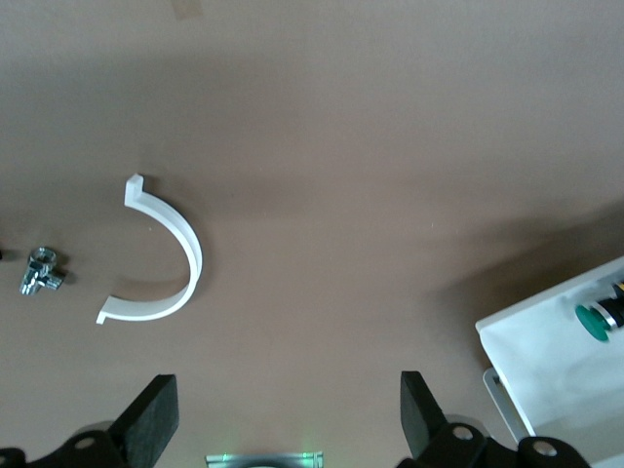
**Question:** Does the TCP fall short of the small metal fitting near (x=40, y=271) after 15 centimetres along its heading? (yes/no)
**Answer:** Yes.

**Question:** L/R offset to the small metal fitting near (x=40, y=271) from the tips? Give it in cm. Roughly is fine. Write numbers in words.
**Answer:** Twenty-nine centimetres left.

